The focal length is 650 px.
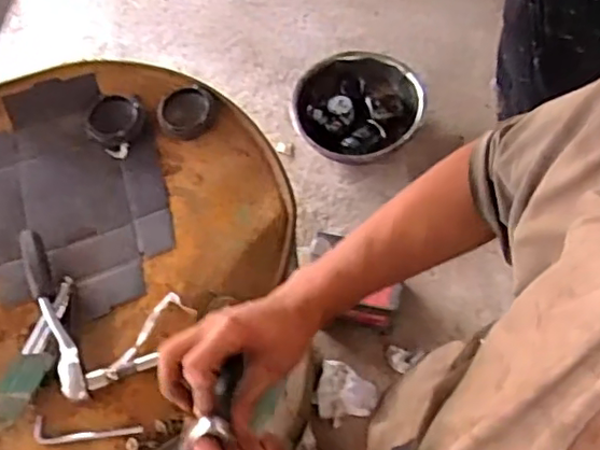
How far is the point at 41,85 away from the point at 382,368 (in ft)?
3.618

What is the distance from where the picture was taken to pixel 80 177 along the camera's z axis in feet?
2.900

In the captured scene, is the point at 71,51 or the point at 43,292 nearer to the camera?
the point at 43,292

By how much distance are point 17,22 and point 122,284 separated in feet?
6.454

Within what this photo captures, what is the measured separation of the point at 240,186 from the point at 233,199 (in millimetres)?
22

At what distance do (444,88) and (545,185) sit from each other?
173.1cm

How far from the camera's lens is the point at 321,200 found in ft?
6.220

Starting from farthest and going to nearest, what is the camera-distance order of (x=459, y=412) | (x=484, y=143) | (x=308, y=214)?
(x=308, y=214) → (x=484, y=143) → (x=459, y=412)

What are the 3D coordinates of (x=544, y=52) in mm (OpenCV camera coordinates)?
(476, -337, 1260)

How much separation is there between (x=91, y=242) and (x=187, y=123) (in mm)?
212

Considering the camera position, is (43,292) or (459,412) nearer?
(459,412)

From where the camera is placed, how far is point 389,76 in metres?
2.026

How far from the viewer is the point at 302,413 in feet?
5.188

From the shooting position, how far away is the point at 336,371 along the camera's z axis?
5.350 ft

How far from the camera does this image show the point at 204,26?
7.642ft

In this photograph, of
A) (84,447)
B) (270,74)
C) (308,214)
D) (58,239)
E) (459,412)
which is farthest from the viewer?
(270,74)

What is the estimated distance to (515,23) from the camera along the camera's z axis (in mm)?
1305

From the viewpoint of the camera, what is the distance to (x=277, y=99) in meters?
2.125

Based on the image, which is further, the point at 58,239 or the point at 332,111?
the point at 332,111

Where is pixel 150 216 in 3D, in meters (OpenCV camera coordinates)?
(-0.196, -0.011, 0.844)

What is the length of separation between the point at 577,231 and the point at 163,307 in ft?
1.751

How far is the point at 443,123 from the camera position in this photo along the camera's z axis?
198.2 centimetres

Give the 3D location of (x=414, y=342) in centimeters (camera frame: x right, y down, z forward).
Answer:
(30.1, 31.0, 170.5)
